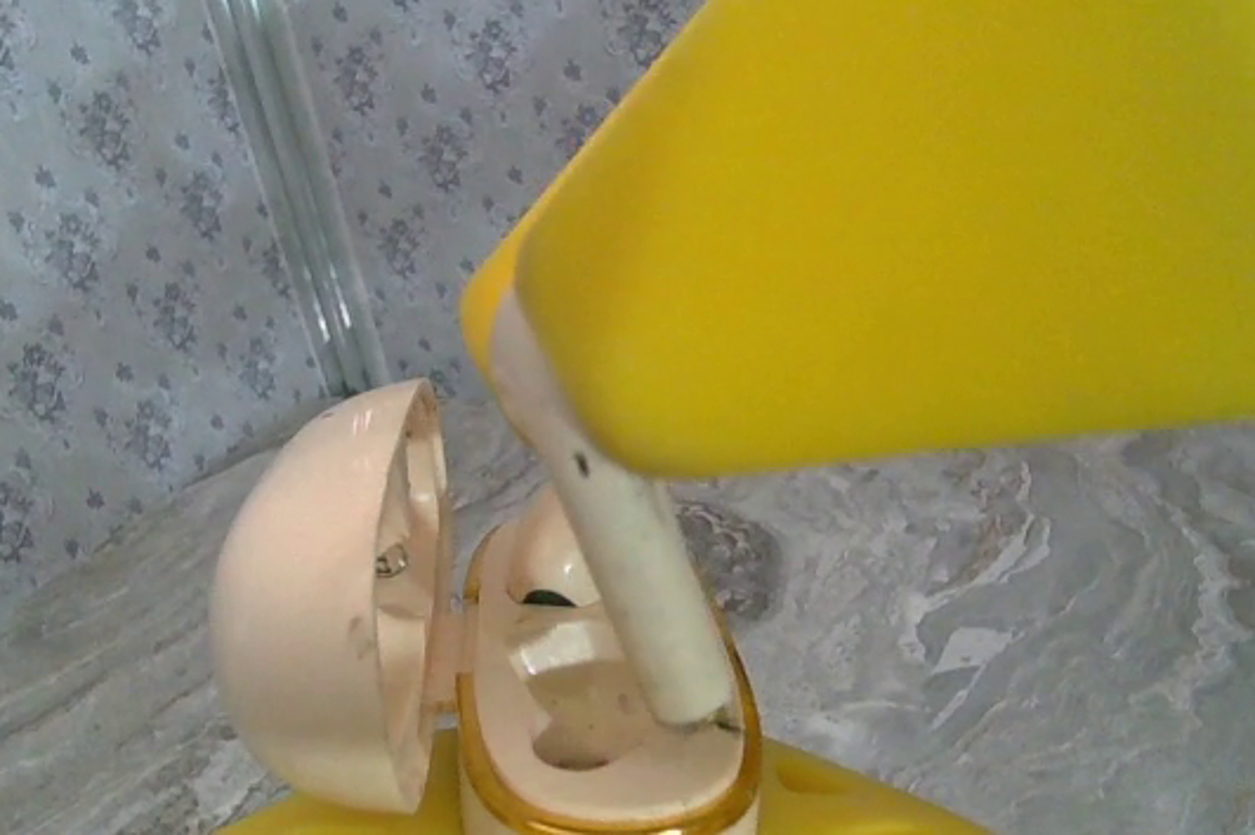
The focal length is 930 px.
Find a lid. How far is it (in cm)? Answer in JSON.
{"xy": [331, 626], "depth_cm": 6.0}
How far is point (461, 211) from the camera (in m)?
0.70
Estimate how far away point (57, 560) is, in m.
0.57
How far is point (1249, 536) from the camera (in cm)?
39.2
